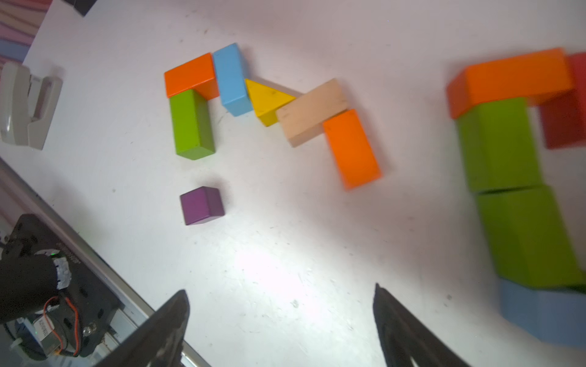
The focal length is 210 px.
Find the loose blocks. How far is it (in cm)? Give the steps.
Position in the image: (312, 111)
Opposite edges: (282, 129), (347, 95)
Size in the image = √((347 - 282)² + (129 - 95)²) = 73 px
Real size ≈ 6.3 cm
Distance from the camera = focal length × real size / size in the image = 210 × 6.3 / 73 = 18.1 cm
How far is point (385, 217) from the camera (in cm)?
19.0
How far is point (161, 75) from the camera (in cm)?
26.7
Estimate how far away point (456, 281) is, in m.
0.173
